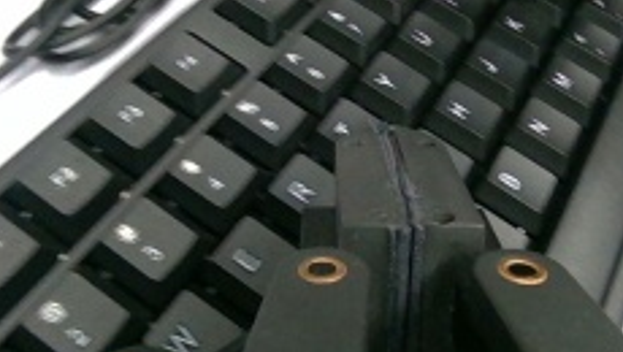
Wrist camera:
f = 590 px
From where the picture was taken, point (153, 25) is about 169 millimeters away.
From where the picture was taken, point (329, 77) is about 142 millimeters away.
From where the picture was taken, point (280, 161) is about 133 millimeters away.
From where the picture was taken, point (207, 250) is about 121 millimeters away.
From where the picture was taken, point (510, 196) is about 135 millimeters away.
